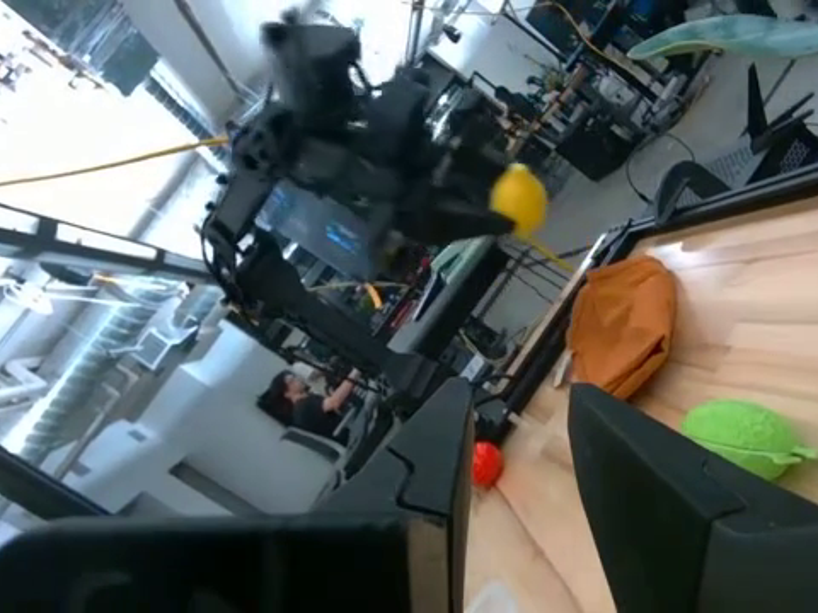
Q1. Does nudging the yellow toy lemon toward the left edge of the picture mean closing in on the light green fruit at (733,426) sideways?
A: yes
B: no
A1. B

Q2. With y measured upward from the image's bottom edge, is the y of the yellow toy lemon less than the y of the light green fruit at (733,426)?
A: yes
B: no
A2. B

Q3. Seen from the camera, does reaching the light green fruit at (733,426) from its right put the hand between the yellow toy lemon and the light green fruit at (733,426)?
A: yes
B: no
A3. B

